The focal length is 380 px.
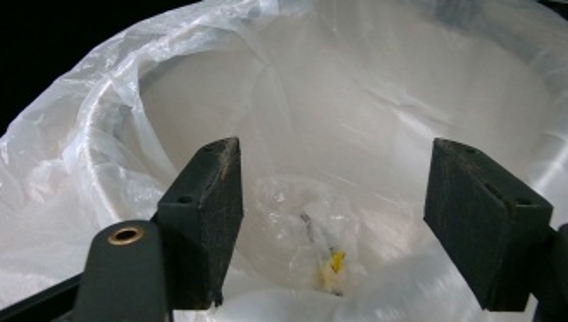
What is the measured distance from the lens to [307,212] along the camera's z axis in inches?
10.31

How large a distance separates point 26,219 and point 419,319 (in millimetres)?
143

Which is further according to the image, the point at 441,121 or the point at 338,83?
the point at 338,83

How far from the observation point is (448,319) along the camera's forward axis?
0.307 ft

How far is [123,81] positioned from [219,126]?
0.075m

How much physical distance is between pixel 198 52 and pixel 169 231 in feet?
0.509

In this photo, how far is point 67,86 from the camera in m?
0.196

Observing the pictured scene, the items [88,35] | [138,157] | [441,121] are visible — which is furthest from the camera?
[88,35]

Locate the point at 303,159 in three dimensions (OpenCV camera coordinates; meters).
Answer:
(0.015, -0.001, 0.278)

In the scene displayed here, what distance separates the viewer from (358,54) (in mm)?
259

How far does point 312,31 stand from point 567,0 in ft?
0.457

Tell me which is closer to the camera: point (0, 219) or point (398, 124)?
point (0, 219)

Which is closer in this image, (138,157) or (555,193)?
(555,193)

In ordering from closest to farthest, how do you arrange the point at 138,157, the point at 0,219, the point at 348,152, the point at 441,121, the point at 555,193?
the point at 555,193 → the point at 0,219 → the point at 138,157 → the point at 441,121 → the point at 348,152

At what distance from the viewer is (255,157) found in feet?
0.875

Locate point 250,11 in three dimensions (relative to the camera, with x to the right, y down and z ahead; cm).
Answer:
(-2.0, -8.8, 22.0)

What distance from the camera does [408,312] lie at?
0.095 meters

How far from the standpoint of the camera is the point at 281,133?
0.889 ft

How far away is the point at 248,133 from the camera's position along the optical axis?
0.854ft

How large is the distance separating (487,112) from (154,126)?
18.4 centimetres

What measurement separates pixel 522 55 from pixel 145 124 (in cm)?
18.7

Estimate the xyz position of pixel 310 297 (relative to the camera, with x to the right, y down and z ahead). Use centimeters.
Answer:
(0.8, 4.0, 10.9)

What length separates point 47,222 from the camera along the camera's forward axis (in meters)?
0.146
